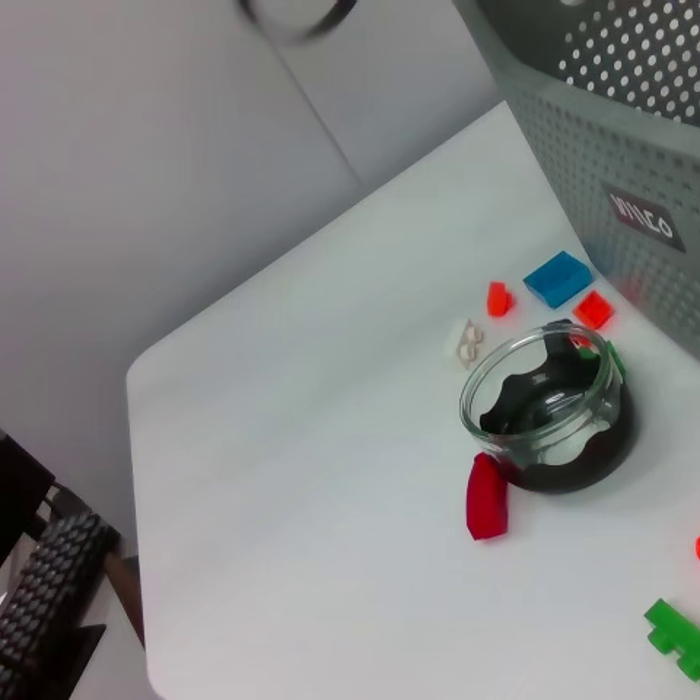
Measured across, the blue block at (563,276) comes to 34 mm.
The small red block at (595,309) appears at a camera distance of 493 mm.
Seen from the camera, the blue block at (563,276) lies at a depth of 527 mm.
